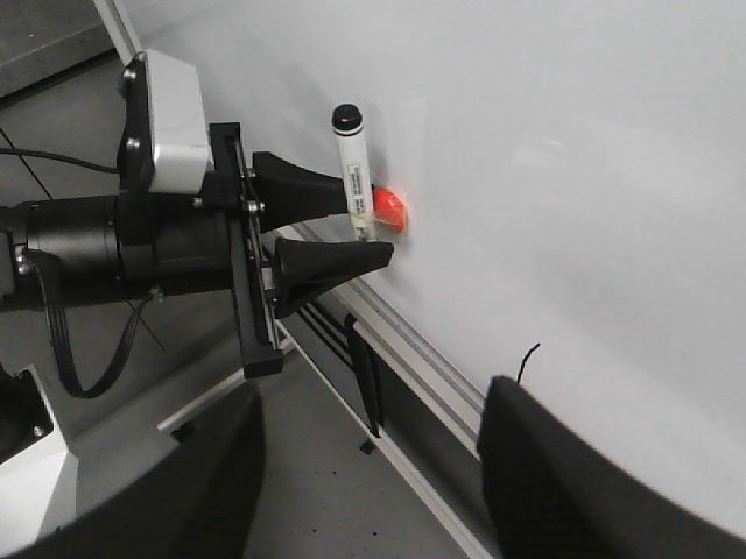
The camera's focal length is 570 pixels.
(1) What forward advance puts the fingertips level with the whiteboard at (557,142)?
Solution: 11.1 cm.
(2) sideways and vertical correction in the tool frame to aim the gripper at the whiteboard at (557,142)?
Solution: Right by 6.6 cm / up by 4.0 cm.
